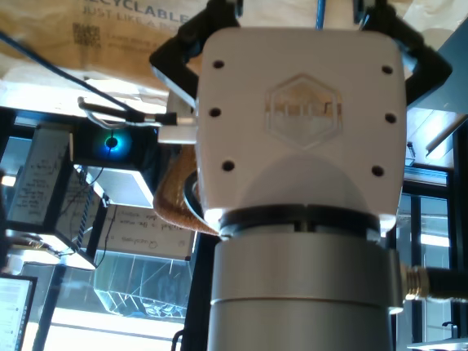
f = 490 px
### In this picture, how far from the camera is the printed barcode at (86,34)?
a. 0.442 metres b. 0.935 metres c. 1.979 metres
a

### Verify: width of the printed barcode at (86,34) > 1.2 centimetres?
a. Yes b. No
a

